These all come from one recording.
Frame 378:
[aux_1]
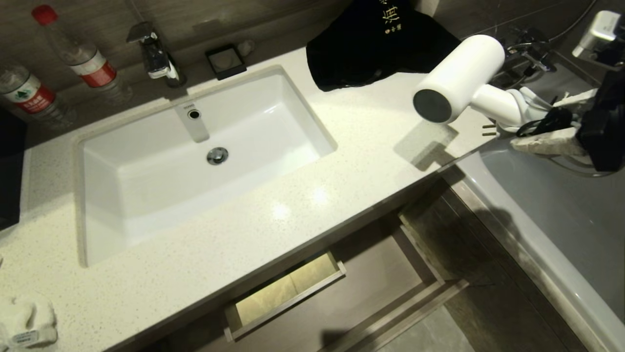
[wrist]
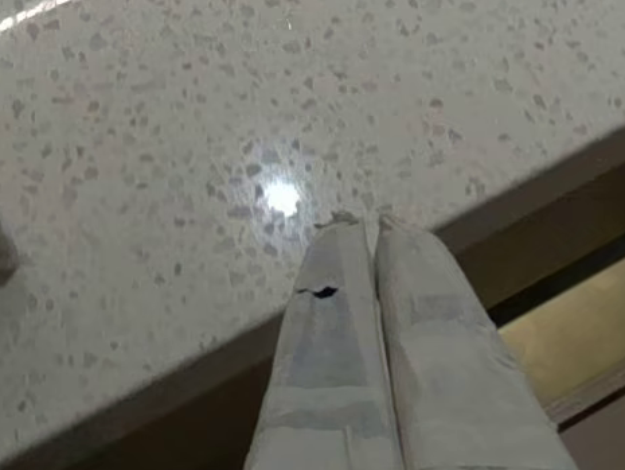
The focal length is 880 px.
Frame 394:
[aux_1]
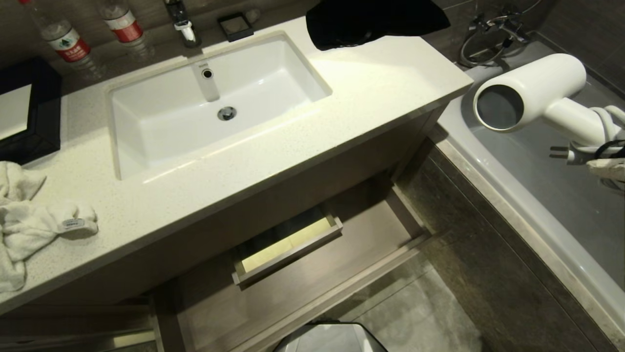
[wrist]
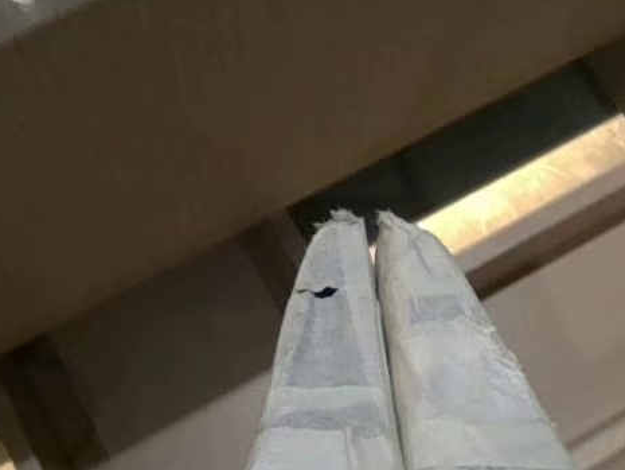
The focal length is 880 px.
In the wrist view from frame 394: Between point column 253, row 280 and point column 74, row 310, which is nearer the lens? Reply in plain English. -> Point column 74, row 310 is the nearer one.
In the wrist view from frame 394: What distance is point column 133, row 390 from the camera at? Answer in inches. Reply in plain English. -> Depth: 30.6 inches.
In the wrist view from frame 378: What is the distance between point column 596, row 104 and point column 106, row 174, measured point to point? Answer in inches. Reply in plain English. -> 5.3 inches or so.
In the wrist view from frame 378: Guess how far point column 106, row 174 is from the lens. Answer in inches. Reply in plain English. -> 9.1 inches, roughly.
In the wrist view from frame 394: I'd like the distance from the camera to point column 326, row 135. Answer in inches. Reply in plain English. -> Maybe 22.1 inches.
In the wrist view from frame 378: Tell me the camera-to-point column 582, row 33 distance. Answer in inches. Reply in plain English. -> It's about 9.8 inches away.
